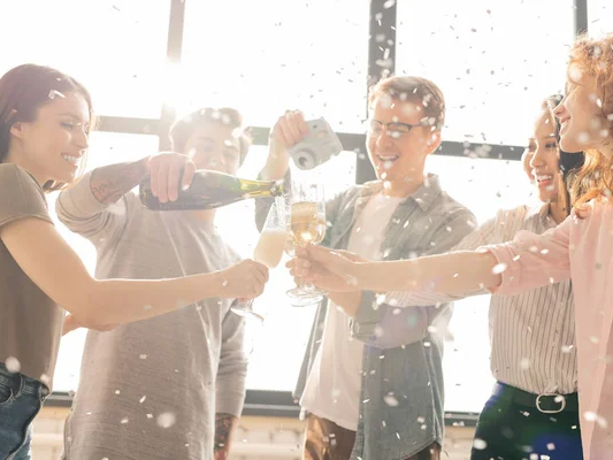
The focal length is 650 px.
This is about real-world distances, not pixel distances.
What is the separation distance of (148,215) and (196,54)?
4.16 feet

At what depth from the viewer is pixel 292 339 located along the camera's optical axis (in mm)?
2530

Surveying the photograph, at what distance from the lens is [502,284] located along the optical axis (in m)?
1.24

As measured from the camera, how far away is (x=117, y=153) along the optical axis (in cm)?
255

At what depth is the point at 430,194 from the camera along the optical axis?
1.65 m

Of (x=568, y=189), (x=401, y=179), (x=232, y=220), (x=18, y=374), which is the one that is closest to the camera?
(x=18, y=374)

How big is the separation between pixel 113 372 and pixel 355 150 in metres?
1.45

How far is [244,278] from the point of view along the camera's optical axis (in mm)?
1203

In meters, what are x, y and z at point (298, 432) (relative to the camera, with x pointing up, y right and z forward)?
(-0.73, -0.03, 2.35)

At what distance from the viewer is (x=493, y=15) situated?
2.81 metres

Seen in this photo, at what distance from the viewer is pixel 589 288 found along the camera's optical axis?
1.15m

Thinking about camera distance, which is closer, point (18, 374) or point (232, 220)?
point (18, 374)

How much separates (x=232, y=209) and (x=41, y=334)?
119 cm

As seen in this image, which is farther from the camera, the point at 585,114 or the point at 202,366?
the point at 202,366

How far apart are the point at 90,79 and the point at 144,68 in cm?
22

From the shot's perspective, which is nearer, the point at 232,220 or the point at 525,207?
the point at 525,207

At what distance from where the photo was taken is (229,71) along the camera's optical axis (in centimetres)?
262

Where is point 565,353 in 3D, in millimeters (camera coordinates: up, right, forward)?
(-251, 525, 1313)

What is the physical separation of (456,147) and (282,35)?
0.85m

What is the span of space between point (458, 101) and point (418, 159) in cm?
106

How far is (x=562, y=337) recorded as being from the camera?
133cm

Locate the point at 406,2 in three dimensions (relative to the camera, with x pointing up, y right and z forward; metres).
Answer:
(0.97, 0.43, 2.76)

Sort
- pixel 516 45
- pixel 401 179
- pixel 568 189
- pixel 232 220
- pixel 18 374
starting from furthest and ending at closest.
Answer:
1. pixel 516 45
2. pixel 232 220
3. pixel 401 179
4. pixel 568 189
5. pixel 18 374
